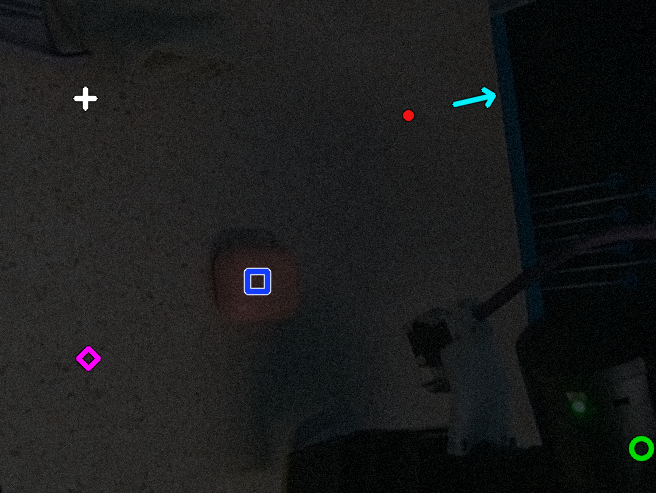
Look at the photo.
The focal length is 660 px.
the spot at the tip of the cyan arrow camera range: 72.4 cm
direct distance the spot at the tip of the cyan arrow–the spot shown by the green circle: 53.9 cm
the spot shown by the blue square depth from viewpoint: 37.0 cm
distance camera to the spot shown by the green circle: 24.5 cm
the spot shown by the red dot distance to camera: 57.4 cm
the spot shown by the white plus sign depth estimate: 32.2 cm
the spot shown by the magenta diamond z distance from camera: 30.5 cm
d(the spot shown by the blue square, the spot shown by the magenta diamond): 10.3 cm
